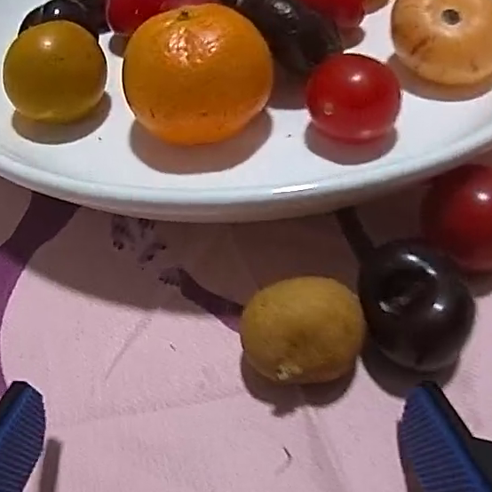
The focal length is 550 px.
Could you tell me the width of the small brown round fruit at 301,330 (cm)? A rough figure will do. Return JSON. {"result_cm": 3}
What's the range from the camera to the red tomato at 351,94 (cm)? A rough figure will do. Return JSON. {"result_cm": 15}
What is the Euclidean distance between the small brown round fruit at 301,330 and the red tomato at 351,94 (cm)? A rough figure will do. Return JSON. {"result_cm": 7}
